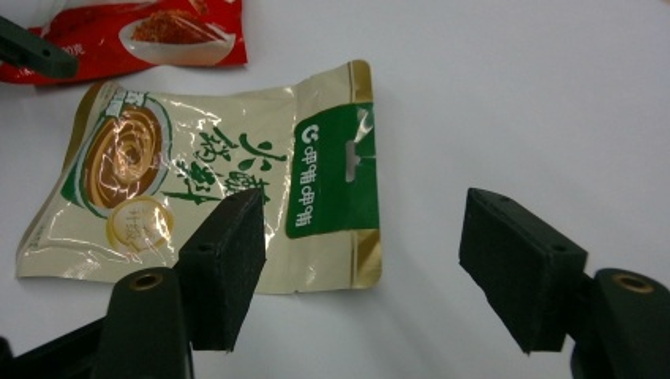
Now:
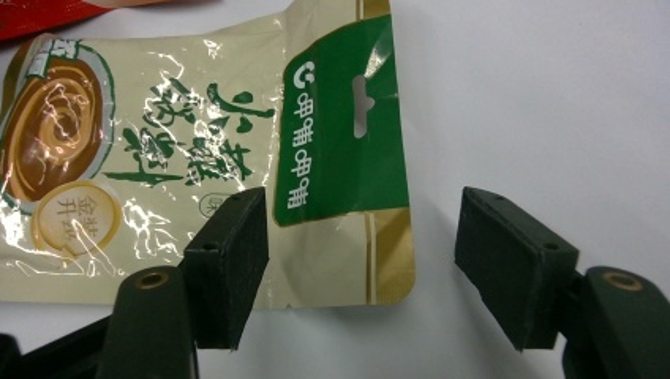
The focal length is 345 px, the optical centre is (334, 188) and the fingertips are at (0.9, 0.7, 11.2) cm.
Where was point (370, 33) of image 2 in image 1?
[359, 113]
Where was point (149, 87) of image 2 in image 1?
[198, 132]
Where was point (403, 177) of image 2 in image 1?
[376, 209]
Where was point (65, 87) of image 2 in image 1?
[134, 126]
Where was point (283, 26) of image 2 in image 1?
[295, 95]
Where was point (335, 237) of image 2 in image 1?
[330, 246]
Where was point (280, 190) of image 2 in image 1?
[290, 214]
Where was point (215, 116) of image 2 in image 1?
[245, 157]
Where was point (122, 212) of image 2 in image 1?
[174, 221]
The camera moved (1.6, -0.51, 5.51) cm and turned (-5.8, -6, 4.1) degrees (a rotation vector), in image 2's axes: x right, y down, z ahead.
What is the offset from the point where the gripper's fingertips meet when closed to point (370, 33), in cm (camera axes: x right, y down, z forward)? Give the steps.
Same point in image 1: (359, 113)
Lens distortion: small
Corrected for the turn = (359, 113) rotated by (5.8, 6, -4.1) degrees = (390, 71)
Parallax in y = 71 - 33 = 38 px
Pixels from centre = 71 - 188 = -117 px
Depth = (focal length * move down - pixels from centre * move ahead) / parallax = (345 * (-0.51) - (-117) * 5.51) / 38 = (-175.95 - (-644.67)) / 38 = 468.72 / 38 = 12.3 cm
Right of the camera = (x - centre x) * depth / focal length = (370 - 334) * 12.3 / 345 = 1.3 cm
Down from the camera = (y - centre y) * depth / focal length = (33 - 188) * 12.3 / 345 = -5.5 cm
From the fingertips = (right, down, depth) - fingertips = (1.3, -5.5, 12.3) - (0.9, 0.7, 11.2) = (0.4, -6.2, 1.1) cm
Between the fingers? no
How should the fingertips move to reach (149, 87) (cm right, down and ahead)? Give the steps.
Same point in image 1: (198, 132)
Lens distortion: small
Corrected for the turn = (198, 132) rotated by (5.8, 6, -4.1) degrees = (231, 107)
Parallax in x = 231 - 149 = 82 px
Pixels from centre = 231 - 334 = -103 px
Depth = (focal length * move right - pixels from centre * move ahead) / parallax = (345 * 1.6 - (-103) * 5.51) / 82 = (552 - (-567.53)) / 82 = 1119.53 / 82 = 13.7 cm
Right of the camera = (x - centre x) * depth / focal length = (149 - 334) * 13.7 / 345 = -7.3 cm
Down from the camera = (y - centre y) * depth / focal length = (87 - 188) * 13.7 / 345 = -4.0 cm
From the fingertips = (right, down, depth) - fingertips = (-7.3, -4.0, 13.7) - (0.9, 0.7, 11.2) = (-8.2, -4.7, 2.5) cm
Between the fingers? no
